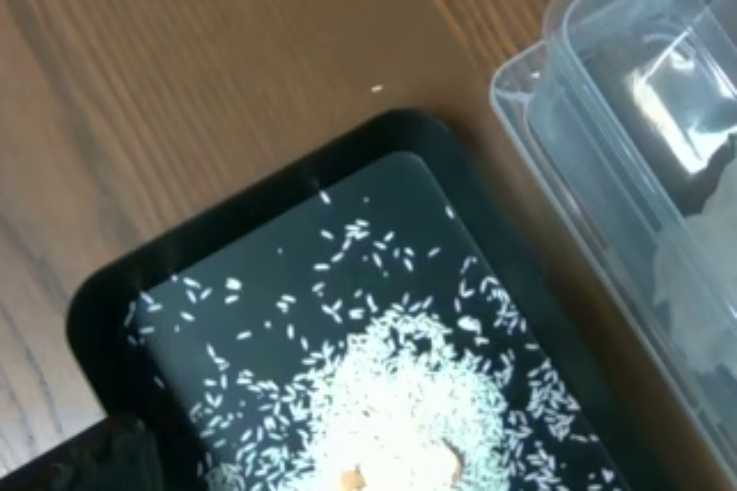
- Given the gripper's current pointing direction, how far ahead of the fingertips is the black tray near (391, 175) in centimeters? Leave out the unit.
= 28.0
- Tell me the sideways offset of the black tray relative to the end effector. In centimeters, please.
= left: 4.1
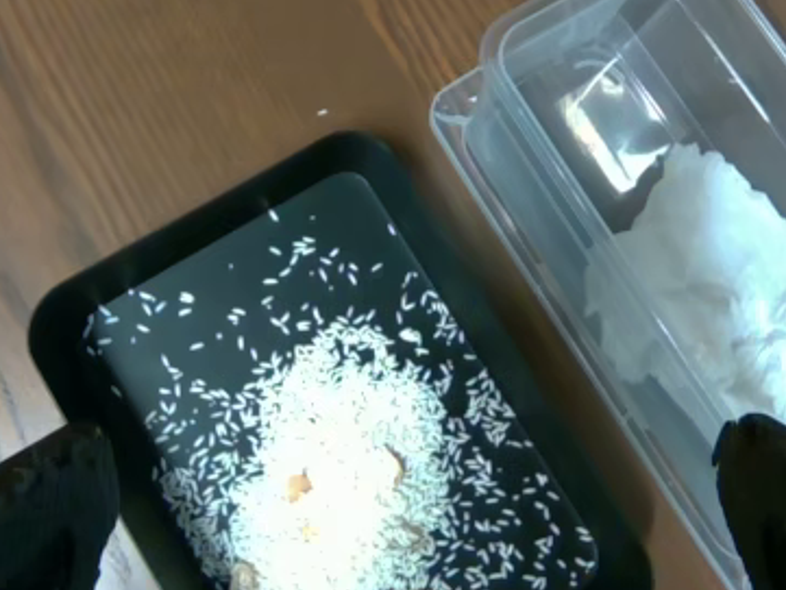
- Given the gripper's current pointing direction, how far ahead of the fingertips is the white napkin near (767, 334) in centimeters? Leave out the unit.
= 23.3
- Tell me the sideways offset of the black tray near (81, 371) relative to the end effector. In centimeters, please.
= left: 16.1
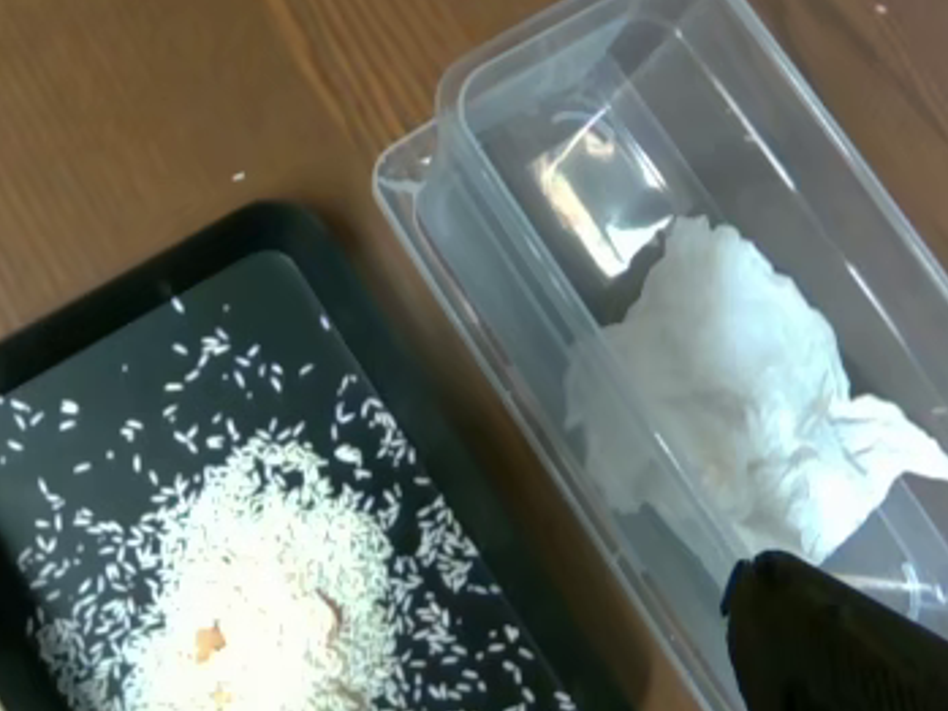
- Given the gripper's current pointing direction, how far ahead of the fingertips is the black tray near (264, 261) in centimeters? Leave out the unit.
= 28.0
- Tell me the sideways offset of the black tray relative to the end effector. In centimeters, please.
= left: 3.7
